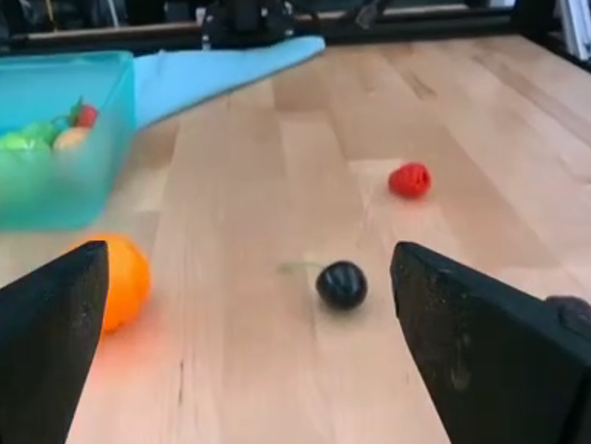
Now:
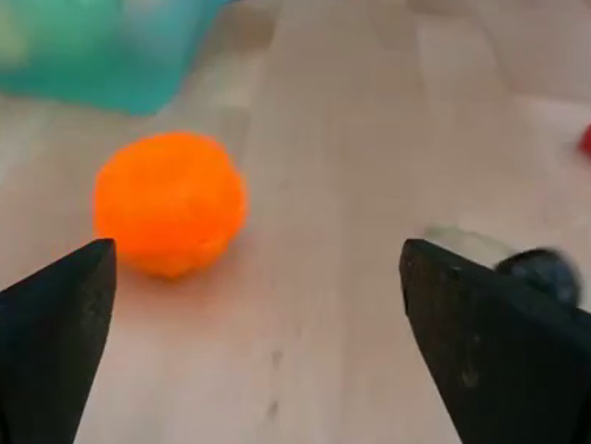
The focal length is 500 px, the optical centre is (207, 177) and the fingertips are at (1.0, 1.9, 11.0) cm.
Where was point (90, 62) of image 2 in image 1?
[37, 197]
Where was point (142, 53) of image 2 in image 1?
[74, 185]
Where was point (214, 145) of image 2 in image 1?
[131, 240]
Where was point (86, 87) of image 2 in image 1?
[38, 215]
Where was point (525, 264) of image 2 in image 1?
[331, 274]
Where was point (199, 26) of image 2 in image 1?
[115, 156]
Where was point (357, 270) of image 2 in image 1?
[236, 302]
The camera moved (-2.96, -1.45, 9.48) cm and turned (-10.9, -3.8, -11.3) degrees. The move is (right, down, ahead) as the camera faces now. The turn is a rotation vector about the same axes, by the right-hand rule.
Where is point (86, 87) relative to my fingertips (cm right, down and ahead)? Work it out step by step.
In image 1: (38, 215)
Lens distortion: small
With the camera's turn undone = (38, 215) rotated by (10.9, 3.8, 11.3) degrees = (78, 90)
Parallax in x = 78 - 86 = -8 px, too small to triangulate
Depth ≈ 23.9 cm
Right of the camera = (x - centre x) * depth / focal length = (86 - 207) * 23.9 / 500 = -5.8 cm
Down from the camera = (y - centre y) * depth / focal length = (87 - 177) * 23.9 / 500 = -4.3 cm
Offset = (right, down, depth) - fingertips = (-5.8, -4.3, 23.9) - (1.0, 1.9, 11.0) = (-6.8, -6.2, 12.9) cm
Would closing now pinch that exact spot? no
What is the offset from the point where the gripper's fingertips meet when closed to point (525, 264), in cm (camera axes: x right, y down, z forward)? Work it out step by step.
In image 1: (331, 274)
Lens distortion: small
With the camera's turn undone = (331, 274) rotated by (10.9, 3.8, 11.3) degrees = (351, 205)
Parallax in x = 351 - 525 = -174 px
Pixels from centre = 351 - 207 = 144 px
Depth = (focal length * move right - pixels from centre * move ahead) / parallax = (500 * (-2.96) - 144 * 9.48) / (-174) = (-1480 - 1365.12) / (-174) = -2845.12 / (-174) = 16.4 cm
Right of the camera ≈ 10.6 cm
Down from the camera ≈ 2.9 cm
Offset = (right, down, depth) - fingertips = (10.6, 2.9, 16.4) - (1.0, 1.9, 11.0) = (9.6, 1.0, 5.4) cm
Would closing now pinch that exact spot? no
